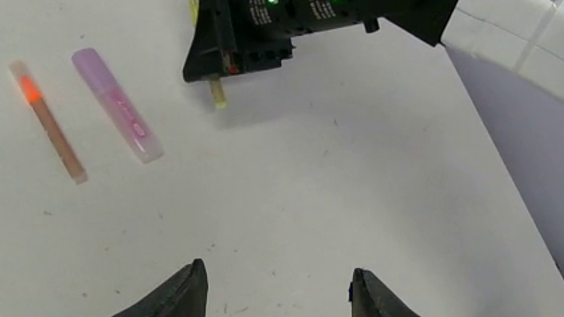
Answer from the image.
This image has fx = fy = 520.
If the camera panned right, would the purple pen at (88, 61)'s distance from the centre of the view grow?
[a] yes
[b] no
a

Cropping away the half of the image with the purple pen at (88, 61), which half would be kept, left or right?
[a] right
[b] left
a

